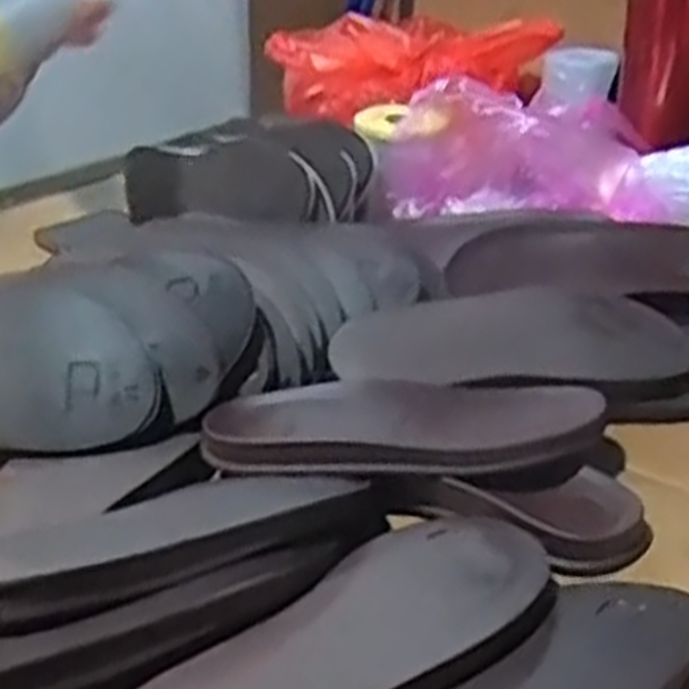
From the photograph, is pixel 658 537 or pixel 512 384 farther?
pixel 512 384

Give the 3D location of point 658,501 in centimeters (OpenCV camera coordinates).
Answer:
(16.2, 8.1, 57.8)

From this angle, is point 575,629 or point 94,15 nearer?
point 575,629

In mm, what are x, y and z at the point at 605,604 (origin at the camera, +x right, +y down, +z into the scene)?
(110, 109, 470)

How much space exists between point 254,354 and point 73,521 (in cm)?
16.6

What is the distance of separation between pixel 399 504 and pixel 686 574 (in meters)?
0.144

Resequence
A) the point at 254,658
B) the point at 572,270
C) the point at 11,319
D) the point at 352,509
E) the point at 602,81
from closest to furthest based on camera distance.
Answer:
the point at 254,658 < the point at 352,509 < the point at 11,319 < the point at 572,270 < the point at 602,81

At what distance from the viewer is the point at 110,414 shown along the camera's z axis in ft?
1.949

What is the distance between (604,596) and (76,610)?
0.217 metres

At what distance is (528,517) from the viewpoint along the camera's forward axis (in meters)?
0.536

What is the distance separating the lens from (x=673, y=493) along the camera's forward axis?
58.3 centimetres

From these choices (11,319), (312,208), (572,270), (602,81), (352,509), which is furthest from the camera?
(602,81)

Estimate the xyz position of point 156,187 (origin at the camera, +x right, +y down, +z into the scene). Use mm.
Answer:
(-148, -122, 921)

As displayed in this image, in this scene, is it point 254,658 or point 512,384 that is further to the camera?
point 512,384

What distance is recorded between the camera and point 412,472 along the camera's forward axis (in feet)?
1.813

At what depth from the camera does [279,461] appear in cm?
56.5

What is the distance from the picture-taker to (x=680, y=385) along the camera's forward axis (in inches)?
25.68

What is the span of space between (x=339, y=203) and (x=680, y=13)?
0.326 m

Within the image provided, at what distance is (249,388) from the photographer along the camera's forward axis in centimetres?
63.3

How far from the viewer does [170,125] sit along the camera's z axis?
222.9cm

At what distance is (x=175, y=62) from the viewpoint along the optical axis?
221.8cm

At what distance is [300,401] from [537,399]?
0.129 meters

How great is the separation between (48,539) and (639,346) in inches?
13.96
